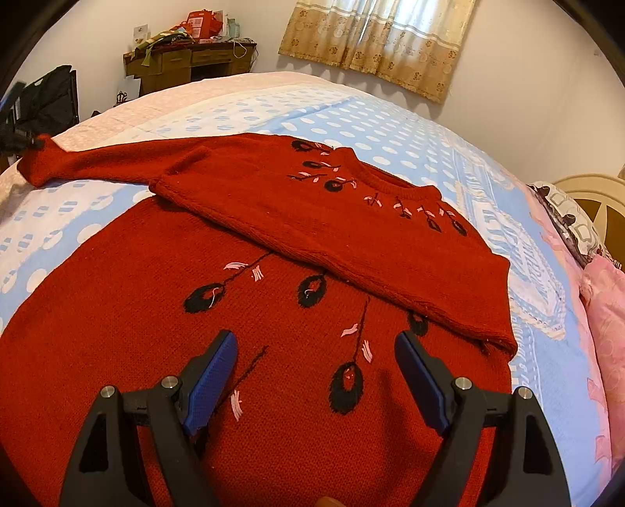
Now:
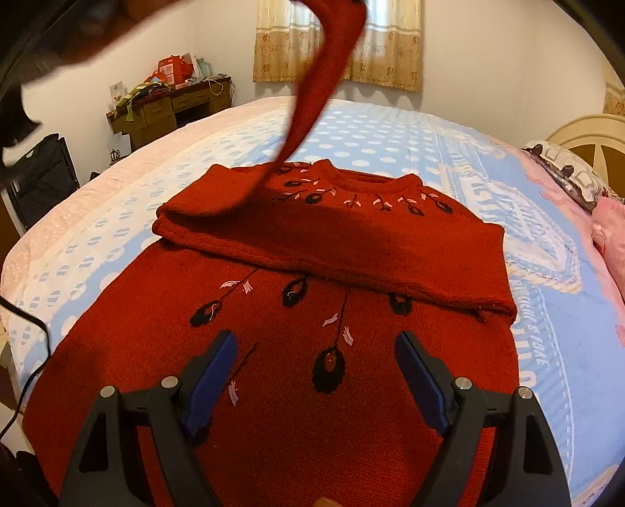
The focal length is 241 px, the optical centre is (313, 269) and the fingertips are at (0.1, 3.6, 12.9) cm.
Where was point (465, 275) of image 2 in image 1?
[476, 304]
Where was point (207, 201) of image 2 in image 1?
[216, 162]
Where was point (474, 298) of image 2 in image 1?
[484, 330]
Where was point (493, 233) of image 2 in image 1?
[501, 265]
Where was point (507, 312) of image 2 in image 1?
[509, 349]
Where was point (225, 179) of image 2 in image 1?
[238, 143]
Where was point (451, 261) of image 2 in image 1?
[464, 286]
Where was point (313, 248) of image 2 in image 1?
[332, 243]
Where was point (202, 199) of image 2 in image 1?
[210, 160]
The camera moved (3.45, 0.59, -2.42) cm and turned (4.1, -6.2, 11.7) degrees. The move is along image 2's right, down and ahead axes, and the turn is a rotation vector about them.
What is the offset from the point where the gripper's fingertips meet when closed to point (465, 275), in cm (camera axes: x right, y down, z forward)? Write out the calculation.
In image 1: (476, 304)
Lens distortion: too large to triangulate
Depth ≈ 18.9 cm
Right of the camera ≈ 13.8 cm
Down from the camera ≈ 0.6 cm
From the fingertips = (right, down, depth) − fingertips = (13.8, 0.6, 18.9) − (0.1, 3.6, 12.9) = (13.7, -3.0, 6.0) cm
Is that point where the fingertips would close? no
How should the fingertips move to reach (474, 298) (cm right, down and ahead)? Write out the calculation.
In image 1: (484, 330)
Lens distortion: too large to triangulate
Depth ≈ 15.8 cm
Right of the camera ≈ 12.7 cm
Down from the camera ≈ 2.3 cm
From the fingertips = (right, down, depth) − fingertips = (12.7, 2.3, 15.8) − (0.1, 3.6, 12.9) = (12.6, -1.3, 2.9) cm
Is that point where the fingertips would close? no
